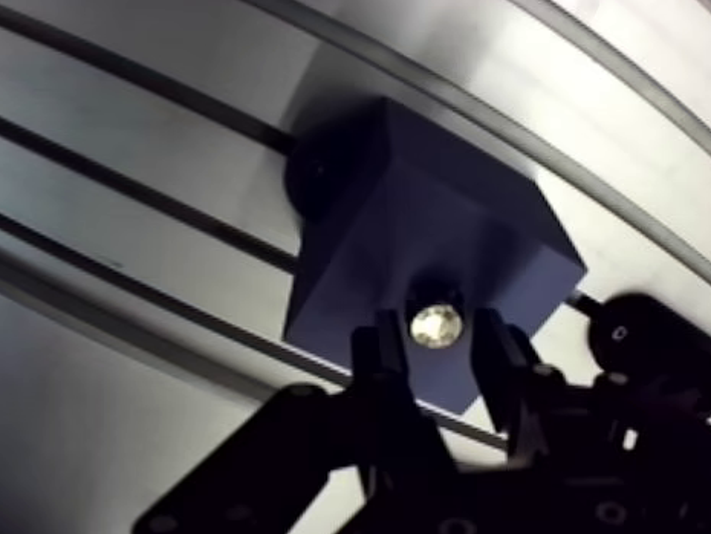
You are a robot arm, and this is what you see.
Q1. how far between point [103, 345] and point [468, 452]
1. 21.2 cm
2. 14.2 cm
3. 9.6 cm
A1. 1. 21.2 cm

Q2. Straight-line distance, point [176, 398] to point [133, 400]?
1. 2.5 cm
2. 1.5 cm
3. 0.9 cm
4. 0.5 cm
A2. 1. 2.5 cm

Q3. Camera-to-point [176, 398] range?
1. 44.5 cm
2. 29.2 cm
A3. 2. 29.2 cm

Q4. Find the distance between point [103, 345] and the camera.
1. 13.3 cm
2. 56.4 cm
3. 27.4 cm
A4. 3. 27.4 cm

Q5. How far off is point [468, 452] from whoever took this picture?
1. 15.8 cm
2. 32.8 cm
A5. 2. 32.8 cm

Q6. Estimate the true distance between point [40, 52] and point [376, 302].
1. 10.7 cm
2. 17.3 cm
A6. 2. 17.3 cm

